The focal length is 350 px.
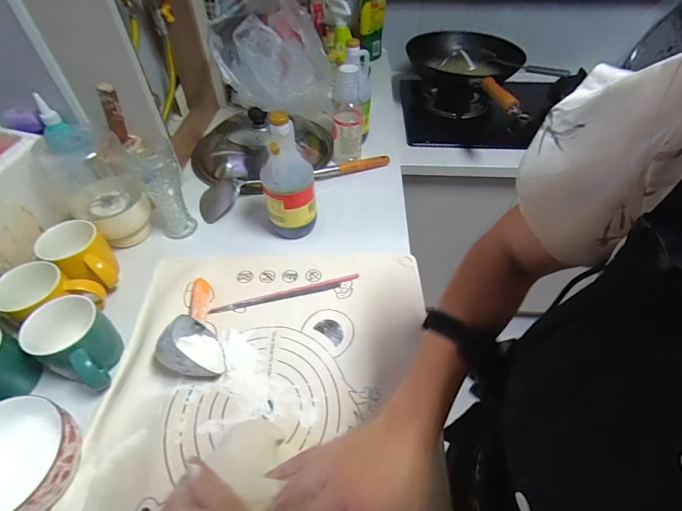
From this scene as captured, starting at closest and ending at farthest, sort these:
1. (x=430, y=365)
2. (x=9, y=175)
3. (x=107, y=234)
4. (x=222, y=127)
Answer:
(x=430, y=365)
(x=9, y=175)
(x=107, y=234)
(x=222, y=127)

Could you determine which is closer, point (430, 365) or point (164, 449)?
point (430, 365)

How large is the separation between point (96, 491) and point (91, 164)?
43.4 centimetres

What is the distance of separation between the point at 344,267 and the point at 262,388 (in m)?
0.236

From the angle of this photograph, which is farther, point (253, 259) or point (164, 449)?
point (253, 259)

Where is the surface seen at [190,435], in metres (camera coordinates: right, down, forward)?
(-0.184, 0.220, 0.422)

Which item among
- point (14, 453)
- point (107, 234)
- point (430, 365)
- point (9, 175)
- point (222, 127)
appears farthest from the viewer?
point (222, 127)

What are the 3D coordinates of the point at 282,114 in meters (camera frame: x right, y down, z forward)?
(-0.084, -0.200, 0.501)

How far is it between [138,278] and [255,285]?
0.199 m

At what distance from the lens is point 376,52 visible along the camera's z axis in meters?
1.308

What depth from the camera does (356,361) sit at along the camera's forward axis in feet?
1.598

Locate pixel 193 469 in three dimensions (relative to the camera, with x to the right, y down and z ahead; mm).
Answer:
(-126, 183, 295)

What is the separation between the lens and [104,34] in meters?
0.526

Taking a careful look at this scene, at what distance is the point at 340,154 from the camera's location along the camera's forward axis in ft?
2.595

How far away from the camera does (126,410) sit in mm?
442

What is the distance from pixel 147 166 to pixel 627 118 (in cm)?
57.6

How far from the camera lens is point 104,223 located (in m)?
0.573

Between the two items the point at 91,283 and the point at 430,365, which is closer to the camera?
the point at 430,365

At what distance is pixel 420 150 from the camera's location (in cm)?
102.6

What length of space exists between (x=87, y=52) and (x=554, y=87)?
1300 millimetres

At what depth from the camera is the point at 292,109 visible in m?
0.822

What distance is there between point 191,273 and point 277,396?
0.270 m

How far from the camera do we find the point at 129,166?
53.9cm
